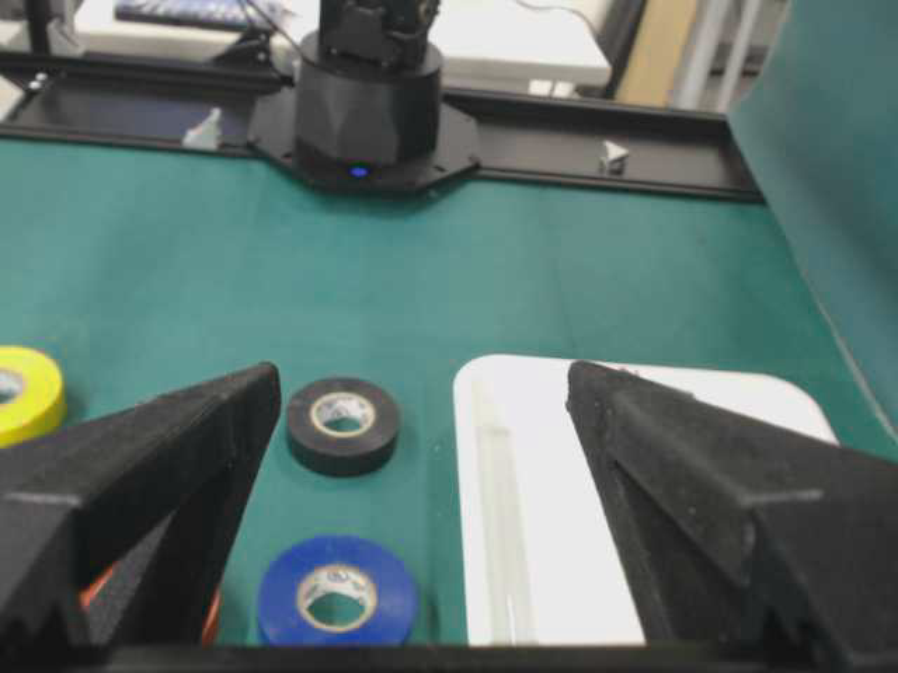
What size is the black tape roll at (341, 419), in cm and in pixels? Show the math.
Physical size ≈ 6.2 cm
Edges: (288, 427), (399, 427)
Size in pixels = 399 − 288 = 111 px
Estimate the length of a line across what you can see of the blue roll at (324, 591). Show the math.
Physical size ≈ 7.2 cm
Edges: (260, 591), (416, 591)
Size in pixels = 416 − 260 = 156 px
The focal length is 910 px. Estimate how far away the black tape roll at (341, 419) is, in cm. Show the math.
Depth = focal length × physical size ÷ size in pixels = 910 × 6.2 ÷ 111 = 50.8 cm
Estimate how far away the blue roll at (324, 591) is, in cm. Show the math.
Depth = focal length × physical size ÷ size in pixels = 910 × 7.2 ÷ 156 = 42.0 cm
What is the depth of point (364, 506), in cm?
49.1
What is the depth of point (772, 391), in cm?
55.7
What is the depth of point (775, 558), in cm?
7.9
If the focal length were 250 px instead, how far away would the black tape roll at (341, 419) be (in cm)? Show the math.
Depth = focal length × physical size ÷ size in pixels = 250 × 6.2 ÷ 111 = 14.0 cm
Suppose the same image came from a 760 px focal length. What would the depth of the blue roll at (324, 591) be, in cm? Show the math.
Depth = focal length × physical size ÷ size in pixels = 760 × 7.2 ÷ 156 = 35.1 cm
